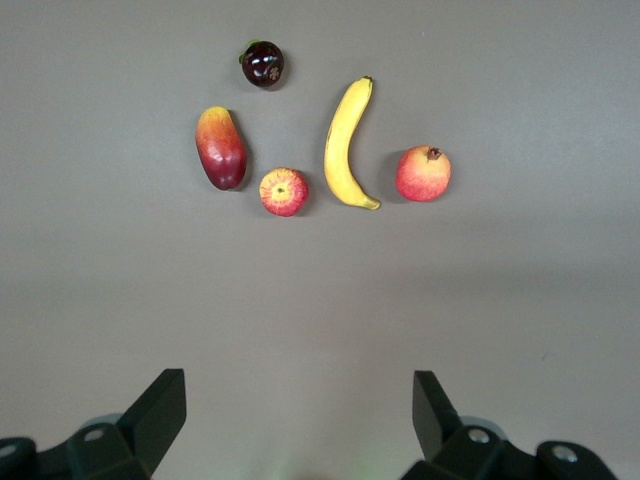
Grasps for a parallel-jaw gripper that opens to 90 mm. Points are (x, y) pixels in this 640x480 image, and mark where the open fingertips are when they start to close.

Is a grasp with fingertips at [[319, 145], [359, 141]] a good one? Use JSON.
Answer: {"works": true}

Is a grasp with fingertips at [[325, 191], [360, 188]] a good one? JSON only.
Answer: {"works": false, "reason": "off_balance"}

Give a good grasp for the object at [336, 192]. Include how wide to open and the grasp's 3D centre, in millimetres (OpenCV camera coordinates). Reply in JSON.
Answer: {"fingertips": [[318, 151], [358, 146]], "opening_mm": 60, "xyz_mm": [23, -144, 586]}

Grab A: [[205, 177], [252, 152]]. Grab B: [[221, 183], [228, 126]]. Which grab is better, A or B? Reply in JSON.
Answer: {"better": "A", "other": "too_narrow"}

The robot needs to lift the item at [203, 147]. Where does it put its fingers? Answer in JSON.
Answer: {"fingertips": [[197, 159], [248, 139]]}

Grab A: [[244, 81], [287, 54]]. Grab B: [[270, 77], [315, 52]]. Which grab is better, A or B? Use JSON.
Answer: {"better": "A", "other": "finger_hits_object"}

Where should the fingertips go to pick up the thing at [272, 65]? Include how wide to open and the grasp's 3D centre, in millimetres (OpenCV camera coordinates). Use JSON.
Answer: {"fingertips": [[243, 84], [286, 46]], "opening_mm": 82, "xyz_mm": [-86, -260, 563]}

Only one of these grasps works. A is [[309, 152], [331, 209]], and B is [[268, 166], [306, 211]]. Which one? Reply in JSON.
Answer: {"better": "B", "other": "misses"}

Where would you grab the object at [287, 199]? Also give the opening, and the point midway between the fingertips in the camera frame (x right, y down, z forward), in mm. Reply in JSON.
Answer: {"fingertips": [[276, 162], [294, 220]], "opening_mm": 90, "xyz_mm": [-56, -78, 578]}

